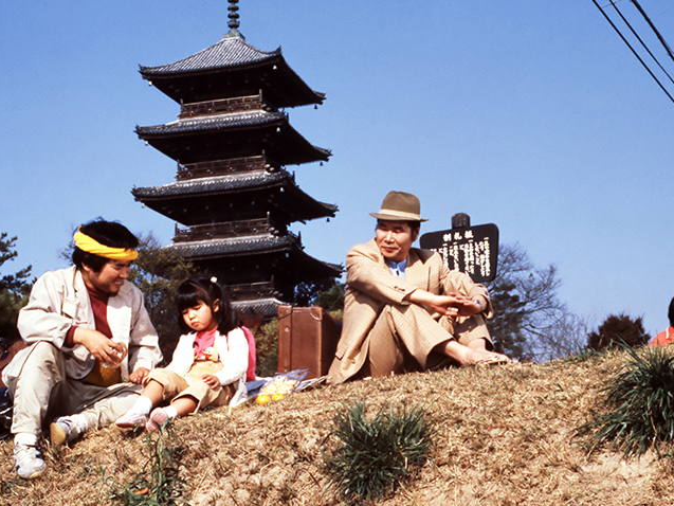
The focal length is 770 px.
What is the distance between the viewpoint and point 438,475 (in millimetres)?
3250

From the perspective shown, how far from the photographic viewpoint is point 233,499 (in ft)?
11.4

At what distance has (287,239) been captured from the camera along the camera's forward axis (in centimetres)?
2557

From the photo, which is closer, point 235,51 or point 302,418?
point 302,418

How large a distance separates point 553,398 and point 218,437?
168 cm

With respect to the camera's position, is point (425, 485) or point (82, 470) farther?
point (82, 470)

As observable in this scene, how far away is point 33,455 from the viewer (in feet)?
12.9

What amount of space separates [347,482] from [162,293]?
74.7ft

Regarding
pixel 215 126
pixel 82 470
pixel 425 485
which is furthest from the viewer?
pixel 215 126

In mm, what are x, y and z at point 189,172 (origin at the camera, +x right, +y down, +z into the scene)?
(-5226, -2879, 27605)

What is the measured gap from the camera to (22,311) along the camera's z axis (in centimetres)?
415

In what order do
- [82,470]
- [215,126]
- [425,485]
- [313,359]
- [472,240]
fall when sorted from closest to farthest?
[425,485]
[82,470]
[313,359]
[472,240]
[215,126]

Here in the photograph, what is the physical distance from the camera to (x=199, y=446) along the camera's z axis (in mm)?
3850

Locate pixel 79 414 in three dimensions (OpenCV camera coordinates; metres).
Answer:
(-1.40, 0.88, 4.25)

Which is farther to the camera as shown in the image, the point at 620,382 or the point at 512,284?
the point at 512,284

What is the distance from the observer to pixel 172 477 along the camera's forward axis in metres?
3.63

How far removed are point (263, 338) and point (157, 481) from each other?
1902 centimetres

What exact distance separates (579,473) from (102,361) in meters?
2.47

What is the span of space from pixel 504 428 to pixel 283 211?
24482mm

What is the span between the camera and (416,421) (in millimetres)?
3383

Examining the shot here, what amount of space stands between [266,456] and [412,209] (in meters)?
2.12

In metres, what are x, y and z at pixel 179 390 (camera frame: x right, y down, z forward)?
(-0.91, 0.79, 4.48)

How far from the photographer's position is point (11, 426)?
414 centimetres
